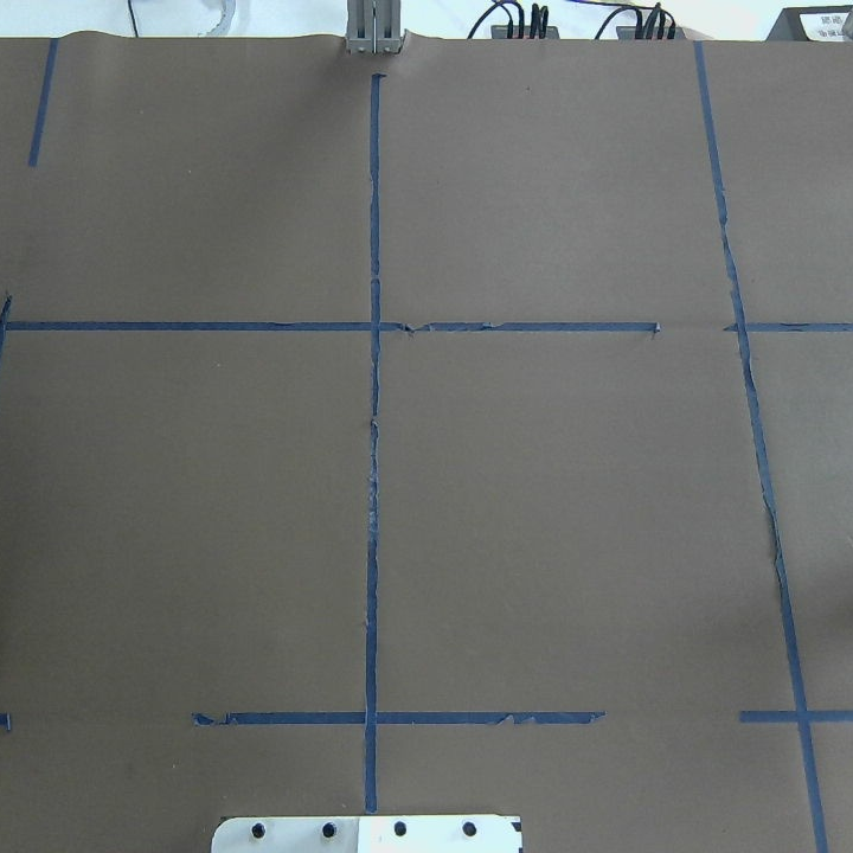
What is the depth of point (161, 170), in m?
0.970
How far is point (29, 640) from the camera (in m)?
0.776
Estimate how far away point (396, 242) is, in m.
0.937
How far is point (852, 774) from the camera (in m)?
0.742
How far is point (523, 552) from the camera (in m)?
0.813
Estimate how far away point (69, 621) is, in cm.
78.7
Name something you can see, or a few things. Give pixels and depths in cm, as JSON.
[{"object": "aluminium frame post", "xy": [372, 26], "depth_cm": 99.2}]
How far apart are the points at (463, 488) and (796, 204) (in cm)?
52.6
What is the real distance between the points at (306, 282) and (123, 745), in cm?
50.3
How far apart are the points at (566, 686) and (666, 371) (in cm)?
35.0
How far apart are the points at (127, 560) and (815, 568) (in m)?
0.676
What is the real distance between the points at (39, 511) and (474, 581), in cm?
43.8
